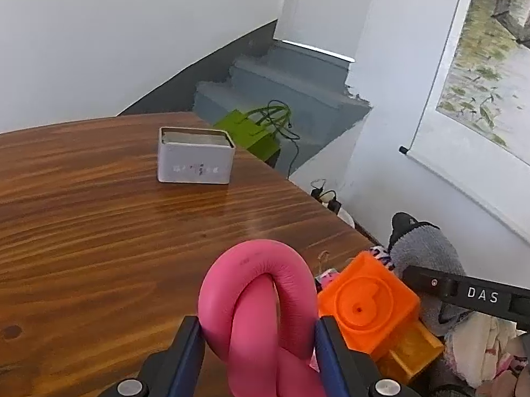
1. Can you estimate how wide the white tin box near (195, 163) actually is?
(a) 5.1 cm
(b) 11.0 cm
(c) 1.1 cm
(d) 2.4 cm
b
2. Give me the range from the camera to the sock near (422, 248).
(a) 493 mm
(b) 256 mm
b
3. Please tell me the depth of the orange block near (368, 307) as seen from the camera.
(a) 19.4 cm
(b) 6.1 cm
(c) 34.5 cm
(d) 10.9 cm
a
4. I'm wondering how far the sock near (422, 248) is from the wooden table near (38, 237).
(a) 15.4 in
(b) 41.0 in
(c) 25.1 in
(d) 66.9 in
a
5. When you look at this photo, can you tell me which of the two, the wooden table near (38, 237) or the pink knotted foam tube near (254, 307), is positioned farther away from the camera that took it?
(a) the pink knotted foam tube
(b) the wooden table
b
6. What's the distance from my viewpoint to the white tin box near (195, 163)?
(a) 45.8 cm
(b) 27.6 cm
a
